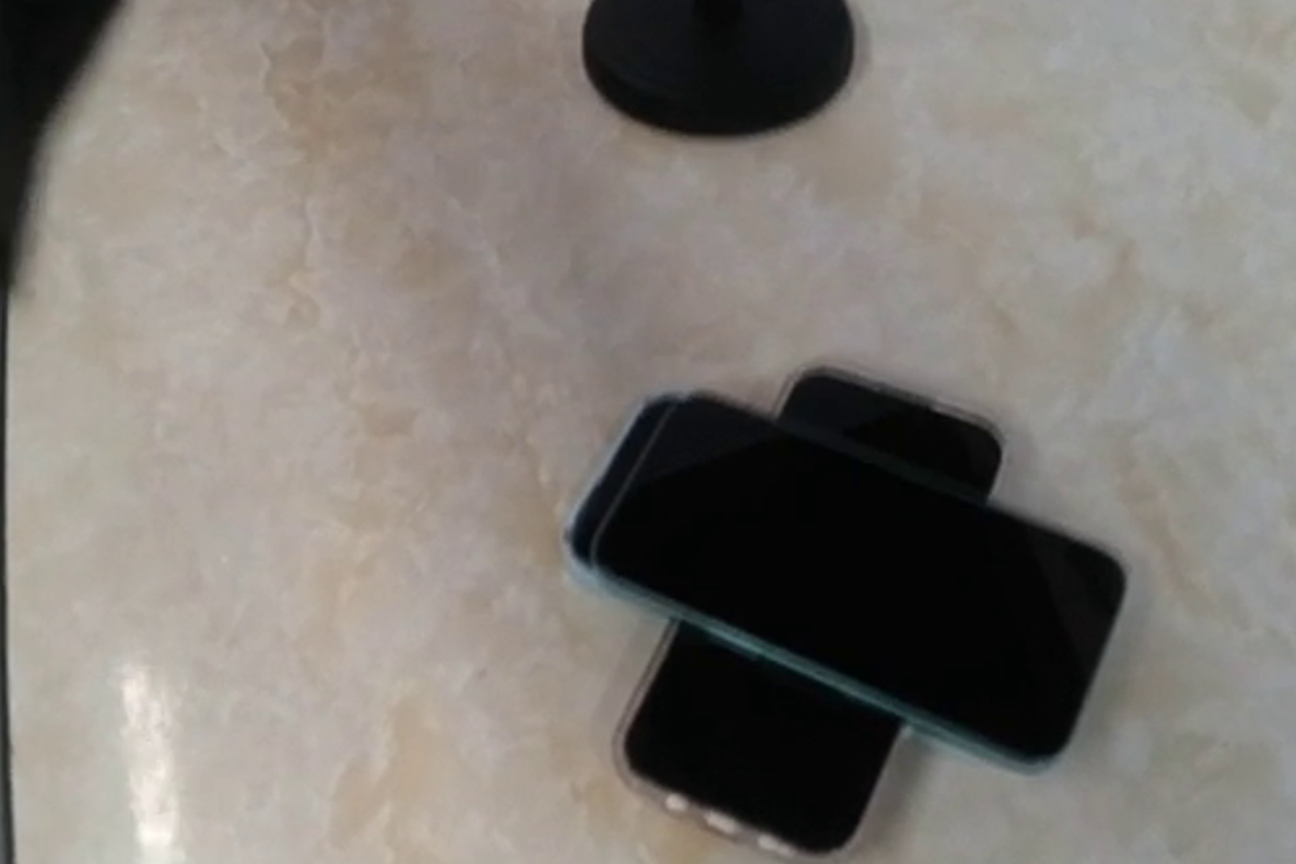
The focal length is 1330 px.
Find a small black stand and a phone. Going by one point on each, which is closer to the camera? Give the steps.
Small black stand: pixel (719, 35), depth ≈ 52.1 cm
Phone: pixel (834, 560), depth ≈ 37.4 cm
Depths: 37.4 < 52.1
Answer: phone
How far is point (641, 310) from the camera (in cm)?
47.1
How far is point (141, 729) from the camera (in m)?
0.407
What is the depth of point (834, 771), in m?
0.348
